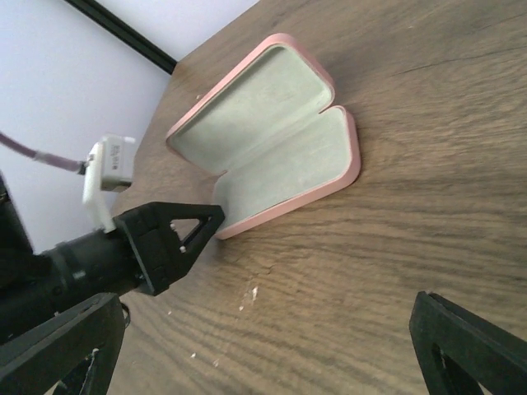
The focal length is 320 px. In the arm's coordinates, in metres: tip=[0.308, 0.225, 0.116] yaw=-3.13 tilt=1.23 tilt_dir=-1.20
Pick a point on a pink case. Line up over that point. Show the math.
Pink case: pixel (215, 136)
Spot straight below the gripper: (418, 360)
Offset right in the image: about -0.118 m
Offset up in the image: about 0.203 m
Image right, in the arm's axes = (cos(yaw), sin(yaw)) = (cos(-3.13), sin(-3.13)) = (-1.000, -0.012)
Image up, in the arm's axes = (-sin(yaw), cos(yaw)) = (0.012, -1.000)
Move = offset right * image right + offset up * image up = -0.118 * (-1.000, -0.012) + 0.203 * (0.012, -1.000) = (0.120, -0.202) m
Goal = tip + move = (0.308, 0.225) + (0.120, -0.202) = (0.428, 0.023) m
Length of the move = sqrt(0.120^2 + (-0.202)^2) = 0.235 m
Lined up before moving (within 0.02 m)? 0.235 >= 0.02, so no
